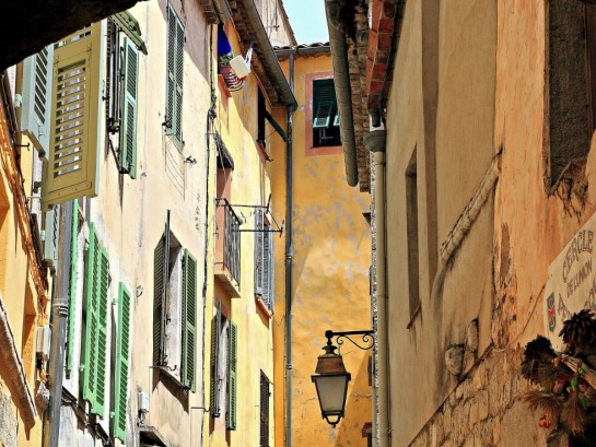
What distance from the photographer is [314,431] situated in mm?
19900

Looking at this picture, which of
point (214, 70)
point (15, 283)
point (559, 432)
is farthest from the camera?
point (214, 70)

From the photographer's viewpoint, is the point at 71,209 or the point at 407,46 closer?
the point at 71,209

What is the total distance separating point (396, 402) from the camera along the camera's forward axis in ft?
36.4

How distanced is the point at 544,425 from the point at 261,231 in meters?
14.4

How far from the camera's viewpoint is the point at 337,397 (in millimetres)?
10602

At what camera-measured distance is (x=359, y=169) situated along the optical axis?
16.0 meters

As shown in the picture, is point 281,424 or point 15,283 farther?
point 281,424

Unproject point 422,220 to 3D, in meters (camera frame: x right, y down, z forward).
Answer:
(0.97, -0.03, 9.21)

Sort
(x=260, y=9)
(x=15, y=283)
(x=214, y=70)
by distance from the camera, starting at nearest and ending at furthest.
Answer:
1. (x=15, y=283)
2. (x=214, y=70)
3. (x=260, y=9)

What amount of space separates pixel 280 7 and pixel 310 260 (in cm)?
484

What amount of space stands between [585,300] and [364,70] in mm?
8909

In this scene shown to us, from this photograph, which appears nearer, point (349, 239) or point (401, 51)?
point (401, 51)

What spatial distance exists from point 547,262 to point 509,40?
1469 mm

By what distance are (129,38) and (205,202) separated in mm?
5373

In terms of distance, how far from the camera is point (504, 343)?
19.5ft

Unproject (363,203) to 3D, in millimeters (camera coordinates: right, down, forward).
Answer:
(1163, -348, 21069)

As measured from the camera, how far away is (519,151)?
5780mm

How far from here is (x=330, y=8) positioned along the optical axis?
10.4 metres

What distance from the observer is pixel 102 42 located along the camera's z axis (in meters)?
7.91

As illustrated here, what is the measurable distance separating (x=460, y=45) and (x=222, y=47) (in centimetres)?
988

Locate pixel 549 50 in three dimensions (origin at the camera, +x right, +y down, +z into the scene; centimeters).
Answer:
(109, -75, 514)

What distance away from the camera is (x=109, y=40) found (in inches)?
391
